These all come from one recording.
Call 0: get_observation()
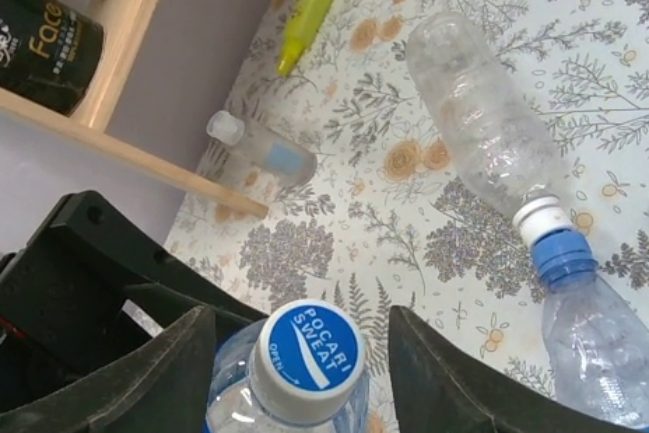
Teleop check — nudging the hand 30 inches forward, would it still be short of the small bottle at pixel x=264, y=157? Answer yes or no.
no

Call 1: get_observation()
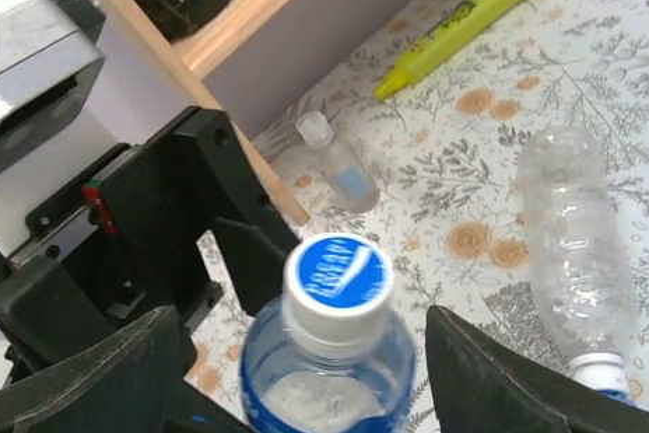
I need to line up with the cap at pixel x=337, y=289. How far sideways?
About 0.4 inches right, I think.

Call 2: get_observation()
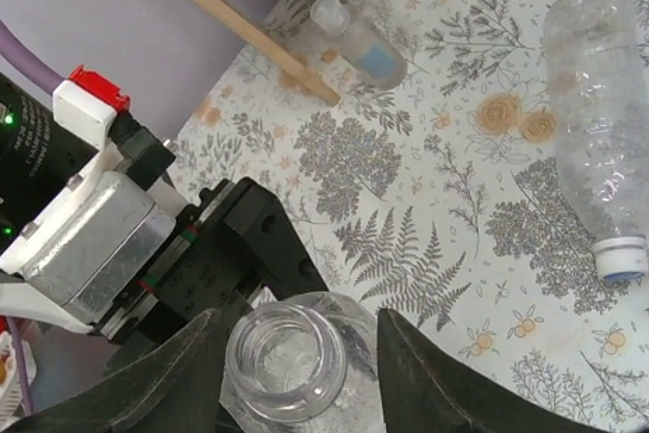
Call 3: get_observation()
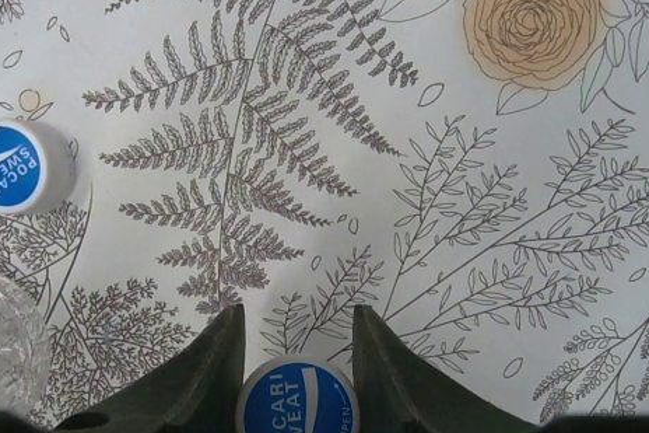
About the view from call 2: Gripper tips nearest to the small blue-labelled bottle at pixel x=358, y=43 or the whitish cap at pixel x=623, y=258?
That would be the whitish cap.

